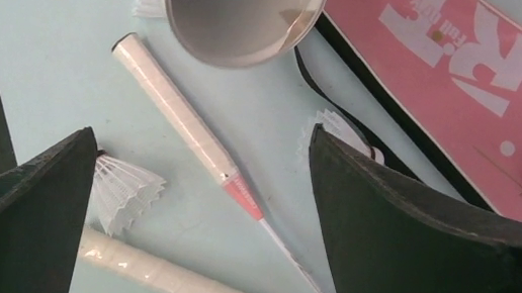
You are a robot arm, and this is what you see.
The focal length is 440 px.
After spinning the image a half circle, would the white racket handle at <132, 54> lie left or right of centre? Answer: right
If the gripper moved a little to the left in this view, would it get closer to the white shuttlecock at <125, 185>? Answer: yes
